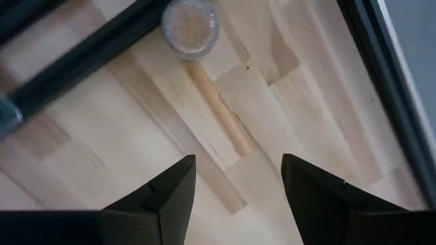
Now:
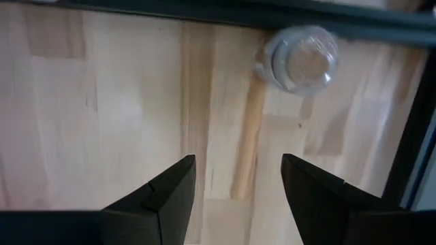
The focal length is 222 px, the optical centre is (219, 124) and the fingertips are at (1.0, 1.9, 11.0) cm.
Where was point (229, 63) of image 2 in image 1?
[159, 66]
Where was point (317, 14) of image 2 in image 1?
out of view
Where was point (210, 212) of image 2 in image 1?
[235, 177]
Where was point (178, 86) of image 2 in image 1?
[138, 107]
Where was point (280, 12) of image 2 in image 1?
[155, 6]
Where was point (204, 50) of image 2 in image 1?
[135, 71]
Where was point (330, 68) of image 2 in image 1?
[207, 19]
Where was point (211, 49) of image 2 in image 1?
[139, 66]
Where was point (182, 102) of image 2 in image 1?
[148, 114]
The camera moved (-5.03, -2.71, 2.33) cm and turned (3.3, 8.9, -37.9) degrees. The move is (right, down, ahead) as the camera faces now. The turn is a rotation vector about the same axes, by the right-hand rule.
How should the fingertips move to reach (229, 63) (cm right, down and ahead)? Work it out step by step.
Match in image 1: (159, 66)
Lens distortion: small
Corrected for the turn = (159, 66) rotated by (-3.3, -8.9, 37.9) degrees = (171, 41)
Disparity in x = 171 - 229 = -58 px
Pixels from centre = 171 - 219 = -48 px
Depth = (focal length * move right - pixels from centre * move ahead) / disparity = (222 * (-5.03) - (-48) * 2.33) / (-58) = (-1116.66 - (-111.84)) / (-58) = -1004.82 / (-58) = 17.3 cm
Right of the camera = (x - centre x) * depth / focal length = (229 - 219) * 17.3 / 222 = 0.8 cm
Down from the camera = (y - centre y) * depth / focal length = (63 - 124) * 17.3 / 222 = -4.8 cm
From the fingertips = (right, down, depth) - fingertips = (0.8, -4.8, 17.3) - (1.0, 1.9, 11.0) = (-0.2, -6.7, 6.3) cm
Between the fingers? no
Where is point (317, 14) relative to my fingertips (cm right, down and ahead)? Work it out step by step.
Match in image 1: out of view, so can't triangulate
Depth by eye ≈ 15.0 cm
Right of the camera ≈ 6.7 cm
Down from the camera ≈ -7.6 cm
From the fingertips = (right, down, depth) - fingertips = (6.7, -7.6, 15.0) - (1.0, 1.9, 11.0) = (5.7, -9.5, 4.0) cm
Between the fingers? no
